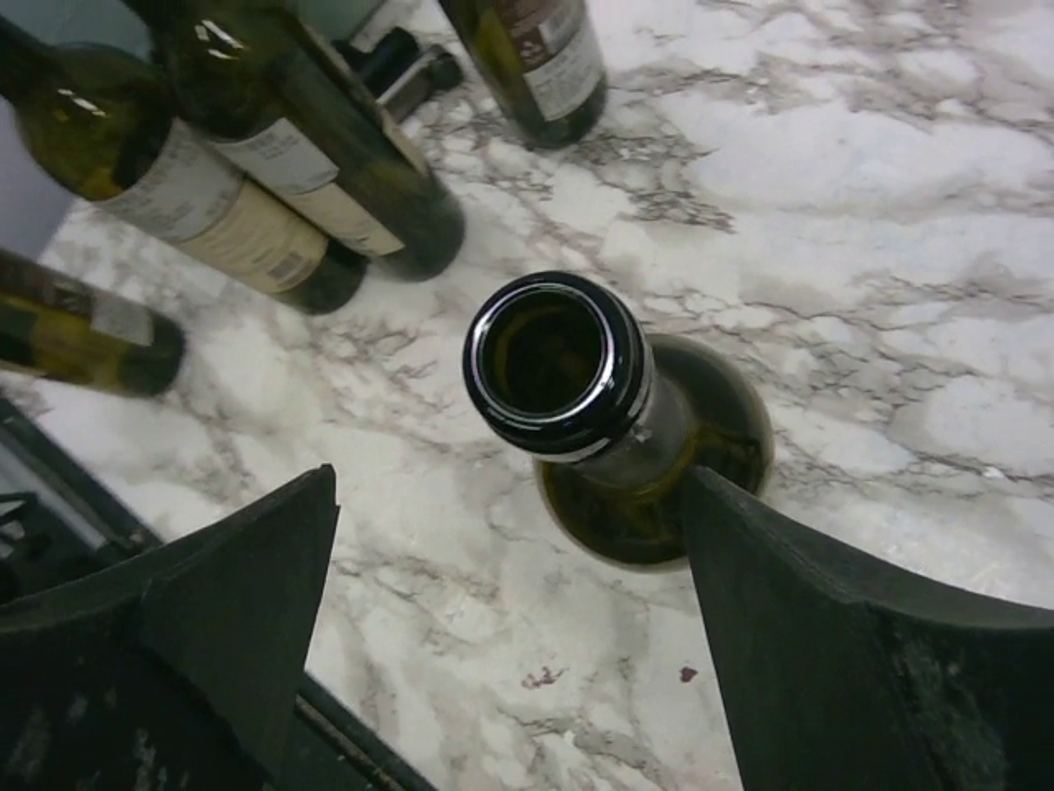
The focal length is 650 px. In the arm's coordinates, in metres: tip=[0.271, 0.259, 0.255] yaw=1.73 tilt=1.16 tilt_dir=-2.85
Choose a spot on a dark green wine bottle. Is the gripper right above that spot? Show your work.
Dark green wine bottle: at (261, 86)
Going straight down, the gripper lands at: (652, 539)
Gap right in the image ~ -0.127 m
Gap up in the image ~ 0.183 m
Image right, in the arm's axes = (cos(yaw), sin(yaw)) = (cos(1.73), sin(1.73)) = (-0.159, 0.987)
Image up, in the arm's axes = (-sin(yaw), cos(yaw)) = (-0.987, -0.159)
Move = gap right * image right + gap up * image up = -0.127 * (-0.159, 0.987) + 0.183 * (-0.987, -0.159) = (-0.160, -0.154) m
Goal = tip + move = (0.271, 0.259) + (-0.160, -0.154) = (0.111, 0.105) m
Distance to move = sqrt((-0.160)**2 + (-0.154)**2) = 0.222 m
Lined up (within 0.02 m)? 0.222 >= 0.02, so no
